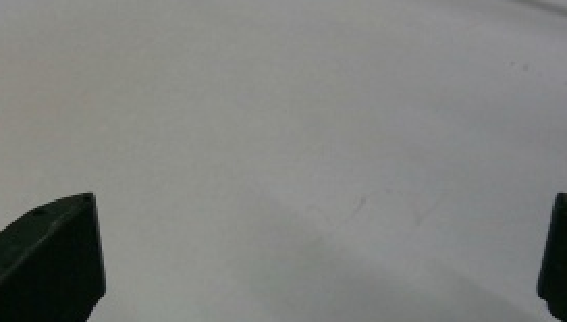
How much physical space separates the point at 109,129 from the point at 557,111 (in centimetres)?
17.7

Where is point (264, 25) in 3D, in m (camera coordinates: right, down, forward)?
(-0.009, -0.065, 0.221)

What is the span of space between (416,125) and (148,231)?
10.3 cm

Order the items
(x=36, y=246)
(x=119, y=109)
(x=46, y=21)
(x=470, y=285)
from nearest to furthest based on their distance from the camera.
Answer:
(x=36, y=246), (x=470, y=285), (x=119, y=109), (x=46, y=21)

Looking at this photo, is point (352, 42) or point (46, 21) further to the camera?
point (46, 21)

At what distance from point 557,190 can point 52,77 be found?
0.234 metres

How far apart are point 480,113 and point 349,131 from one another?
4.6cm

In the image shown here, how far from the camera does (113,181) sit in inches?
7.12

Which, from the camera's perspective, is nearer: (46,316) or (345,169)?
(46,316)

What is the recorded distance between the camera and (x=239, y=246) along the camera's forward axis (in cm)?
14.9

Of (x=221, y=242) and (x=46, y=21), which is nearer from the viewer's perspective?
(x=221, y=242)

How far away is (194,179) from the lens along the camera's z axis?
0.171 meters

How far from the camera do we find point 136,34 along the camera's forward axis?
0.243 m

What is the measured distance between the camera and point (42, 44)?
0.261 m

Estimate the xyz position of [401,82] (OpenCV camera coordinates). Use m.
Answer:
(0.046, -0.031, 0.178)

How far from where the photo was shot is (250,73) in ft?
0.662

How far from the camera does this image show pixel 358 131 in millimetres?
167

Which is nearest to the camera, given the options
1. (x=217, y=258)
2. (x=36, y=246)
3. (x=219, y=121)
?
(x=36, y=246)

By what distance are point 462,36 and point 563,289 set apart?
12.9 cm

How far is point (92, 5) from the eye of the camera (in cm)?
27.6

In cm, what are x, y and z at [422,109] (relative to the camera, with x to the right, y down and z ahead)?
(5.1, -1.9, 16.7)

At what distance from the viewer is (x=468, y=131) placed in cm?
15.6

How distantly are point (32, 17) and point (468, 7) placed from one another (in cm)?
25.6
